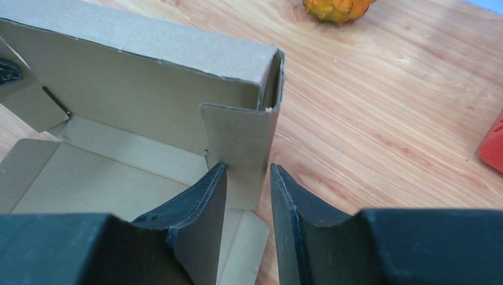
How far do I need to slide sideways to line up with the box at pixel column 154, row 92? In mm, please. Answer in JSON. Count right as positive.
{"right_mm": -55}
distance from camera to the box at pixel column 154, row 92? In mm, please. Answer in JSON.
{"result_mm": 163}
